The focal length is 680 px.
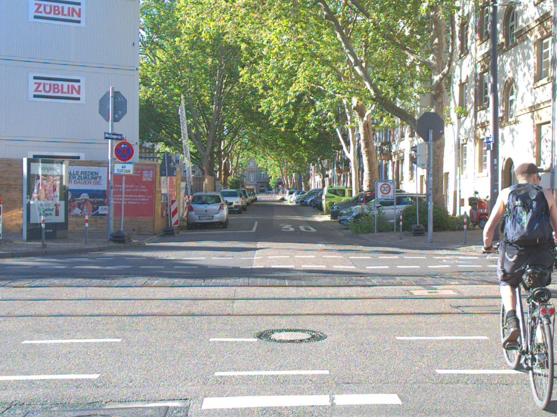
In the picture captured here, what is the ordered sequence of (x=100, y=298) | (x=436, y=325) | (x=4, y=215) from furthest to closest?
(x=4, y=215) > (x=100, y=298) > (x=436, y=325)

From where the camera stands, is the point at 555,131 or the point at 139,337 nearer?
the point at 139,337

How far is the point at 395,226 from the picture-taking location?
24526mm

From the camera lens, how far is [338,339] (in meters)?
7.20

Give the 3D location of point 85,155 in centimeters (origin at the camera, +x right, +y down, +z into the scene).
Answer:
(-740, -196, 2682)

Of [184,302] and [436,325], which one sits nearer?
[436,325]

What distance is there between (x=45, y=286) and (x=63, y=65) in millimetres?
16381

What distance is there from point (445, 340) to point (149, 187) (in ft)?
63.9

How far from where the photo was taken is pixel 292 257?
1674 centimetres

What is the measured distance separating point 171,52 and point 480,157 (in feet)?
110

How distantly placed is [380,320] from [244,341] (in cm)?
192

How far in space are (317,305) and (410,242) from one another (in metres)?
12.6

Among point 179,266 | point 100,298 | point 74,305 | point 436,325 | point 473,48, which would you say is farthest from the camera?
point 473,48

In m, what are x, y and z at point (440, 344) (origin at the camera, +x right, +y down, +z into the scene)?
(1.66, 1.33, 6.92)

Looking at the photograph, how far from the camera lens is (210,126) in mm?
73864

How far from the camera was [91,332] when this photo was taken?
7729mm

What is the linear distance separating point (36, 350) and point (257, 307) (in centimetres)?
330

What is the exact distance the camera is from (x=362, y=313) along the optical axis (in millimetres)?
9012

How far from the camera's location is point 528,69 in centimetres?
2709

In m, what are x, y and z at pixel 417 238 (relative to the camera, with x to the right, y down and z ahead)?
(4.62, 0.94, 22.45)

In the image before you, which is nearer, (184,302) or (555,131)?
(184,302)

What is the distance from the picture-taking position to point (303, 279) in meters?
12.8

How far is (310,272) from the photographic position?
1387 centimetres
